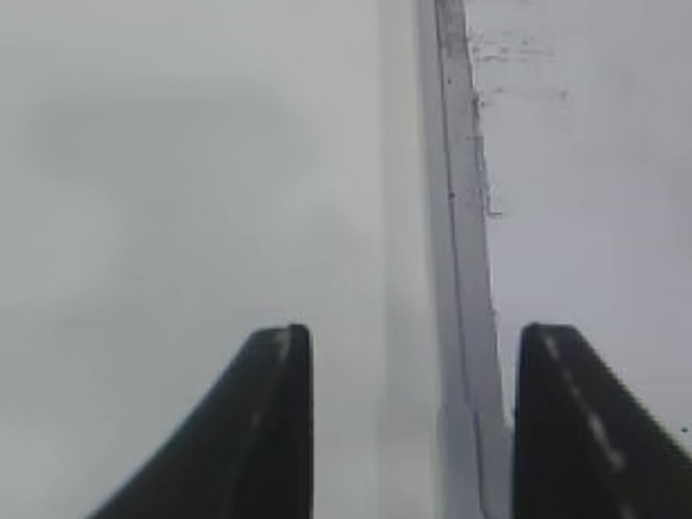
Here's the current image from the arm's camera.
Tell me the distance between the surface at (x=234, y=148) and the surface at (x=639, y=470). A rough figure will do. ~32 cm
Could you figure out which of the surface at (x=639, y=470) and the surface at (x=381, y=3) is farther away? I'd go with the surface at (x=381, y=3).
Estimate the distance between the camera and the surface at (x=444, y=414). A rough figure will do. The depth is 34 cm.
